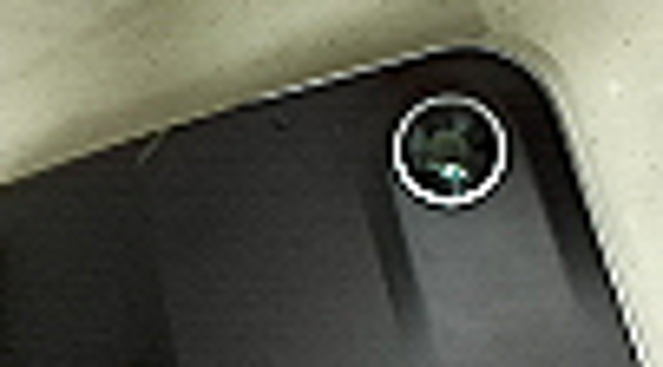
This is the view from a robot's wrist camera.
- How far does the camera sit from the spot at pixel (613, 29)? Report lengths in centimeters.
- Roughly 50.0 cm.
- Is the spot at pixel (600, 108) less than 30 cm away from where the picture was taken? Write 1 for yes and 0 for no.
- 0
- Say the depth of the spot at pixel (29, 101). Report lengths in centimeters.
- 68.9 cm from the camera.
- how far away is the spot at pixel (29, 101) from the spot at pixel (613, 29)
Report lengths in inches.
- It's about 24.5 in.
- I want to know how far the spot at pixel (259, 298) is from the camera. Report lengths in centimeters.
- 31.0 cm from the camera.
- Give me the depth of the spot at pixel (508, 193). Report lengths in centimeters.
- 27.0 cm from the camera.
